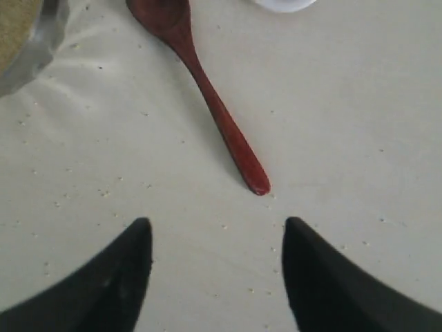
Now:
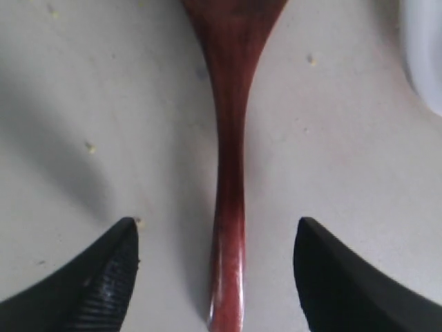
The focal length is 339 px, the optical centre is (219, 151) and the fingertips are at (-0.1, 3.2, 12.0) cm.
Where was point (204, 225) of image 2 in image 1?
[211, 124]
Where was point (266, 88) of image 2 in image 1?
[207, 49]
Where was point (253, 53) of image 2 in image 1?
[187, 34]
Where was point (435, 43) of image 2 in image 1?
out of view
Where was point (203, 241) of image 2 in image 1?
[217, 135]
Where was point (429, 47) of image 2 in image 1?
out of view
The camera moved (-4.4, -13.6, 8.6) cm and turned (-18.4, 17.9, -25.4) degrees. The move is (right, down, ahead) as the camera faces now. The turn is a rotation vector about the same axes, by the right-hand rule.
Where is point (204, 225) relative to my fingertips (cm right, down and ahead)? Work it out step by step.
Match in image 1: (211, 124)
Lens distortion: small
With the camera's turn undone = (211, 124) rotated by (18.4, -17.9, 25.4) degrees = (139, -21)
Parallax in y = -21 - 225 = -246 px
Pixels from centre = -21 - 151 = -172 px
Depth = (focal length * move down - pixels from centre * move ahead) / parallax = (339 * (-13.6) - (-172) * 8.6) / (-246) = (-4610.4 - (-1479.2)) / (-246) = -3131.2 / (-246) = 12.7 cm
Right of the camera = (x - centre x) * depth / focal length = (204 - 219) * 12.7 / 339 = -0.6 cm
Down from the camera = (y - centre y) * depth / focal length = (225 - 151) * 12.7 / 339 = 2.8 cm
Offset = (right, down, depth) - fingertips = (-0.6, 2.8, 12.7) - (-0.1, 3.2, 12.0) = (-0.5, -0.4, 0.7) cm
If I closed now, would that point be between the fingertips? maybe
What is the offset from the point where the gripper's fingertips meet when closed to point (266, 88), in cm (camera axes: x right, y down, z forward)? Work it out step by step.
Match in image 1: (207, 49)
Lens distortion: small
With the camera's turn undone = (207, 49) rotated by (18.4, -17.9, 25.4) degrees = (172, -113)
Parallax in y = -113 - 88 = -201 px
Pixels from centre = -113 - 151 = -264 px
Depth = (focal length * move down - pixels from centre * move ahead) / parallax = (339 * (-13.6) - (-264) * 8.6) / (-201) = (-4610.4 - (-2270.4)) / (-201) = -2340 / (-201) = 11.6 cm
Right of the camera = (x - centre x) * depth / focal length = (266 - 219) * 11.6 / 339 = 1.6 cm
Down from the camera = (y - centre y) * depth / focal length = (88 - 151) * 11.6 / 339 = -2.2 cm
Offset = (right, down, depth) - fingertips = (1.6, -2.2, 11.6) - (-0.1, 3.2, 12.0) = (1.7, -5.4, -0.4) cm
If I closed now, would that point be between the fingertips? no
